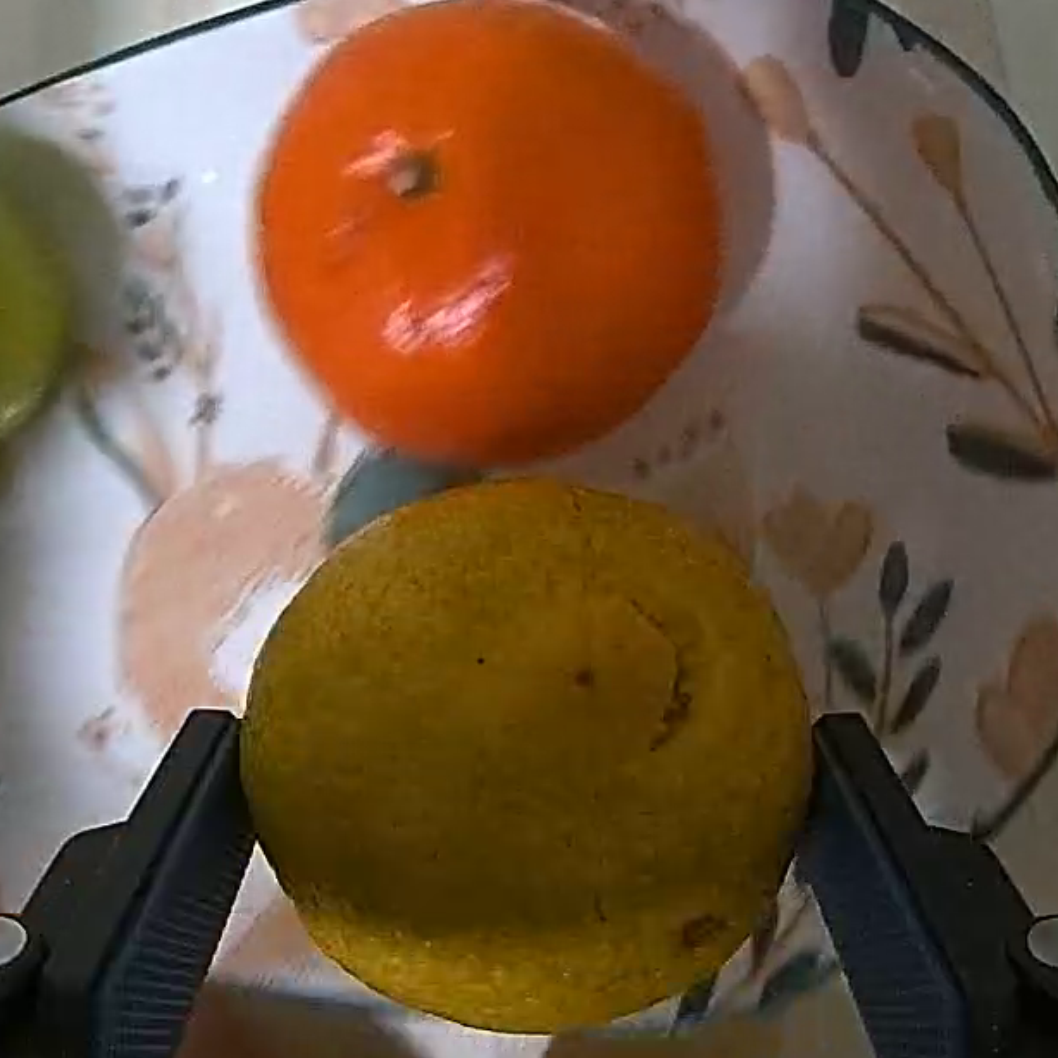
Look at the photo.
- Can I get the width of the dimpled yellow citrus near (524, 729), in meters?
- 0.056 meters wide.
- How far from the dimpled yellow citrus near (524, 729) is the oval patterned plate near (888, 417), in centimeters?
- About 7.7 centimeters apart.
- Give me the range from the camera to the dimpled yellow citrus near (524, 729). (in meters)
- 0.092 meters, roughly.
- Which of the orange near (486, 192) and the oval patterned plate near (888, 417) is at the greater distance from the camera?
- I'd go with the oval patterned plate.
